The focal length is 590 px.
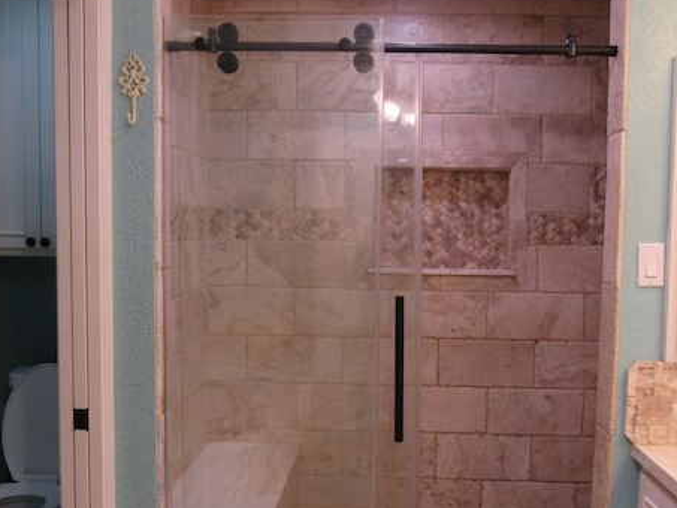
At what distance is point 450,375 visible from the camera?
2770mm

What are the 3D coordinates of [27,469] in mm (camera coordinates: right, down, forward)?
(-1254, 875, 2409)

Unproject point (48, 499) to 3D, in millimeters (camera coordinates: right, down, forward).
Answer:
(-1098, 935, 2254)

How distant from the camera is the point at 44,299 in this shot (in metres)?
2.59

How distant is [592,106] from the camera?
2685mm

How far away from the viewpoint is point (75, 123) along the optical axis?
5.43 ft

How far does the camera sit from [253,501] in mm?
1935

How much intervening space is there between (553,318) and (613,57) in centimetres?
138

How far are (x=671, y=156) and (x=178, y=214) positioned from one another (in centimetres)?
144

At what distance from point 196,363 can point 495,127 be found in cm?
172

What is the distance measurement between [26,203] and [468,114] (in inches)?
74.7

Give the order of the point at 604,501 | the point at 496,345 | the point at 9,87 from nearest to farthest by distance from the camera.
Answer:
the point at 604,501 → the point at 9,87 → the point at 496,345

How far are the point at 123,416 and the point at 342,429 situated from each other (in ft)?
2.22

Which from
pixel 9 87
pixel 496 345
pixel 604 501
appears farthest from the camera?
pixel 496 345

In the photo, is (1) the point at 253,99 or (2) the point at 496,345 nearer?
(1) the point at 253,99

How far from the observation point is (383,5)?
2.74 metres

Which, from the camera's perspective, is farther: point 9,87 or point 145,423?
point 9,87

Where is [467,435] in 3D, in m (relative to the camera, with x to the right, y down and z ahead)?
(0.62, 0.88, 2.77)

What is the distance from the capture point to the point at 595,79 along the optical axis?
8.81 feet

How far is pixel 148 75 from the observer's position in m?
1.70

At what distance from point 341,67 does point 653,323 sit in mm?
1193

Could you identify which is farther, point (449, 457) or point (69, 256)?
point (449, 457)

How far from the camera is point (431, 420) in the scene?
9.15 ft
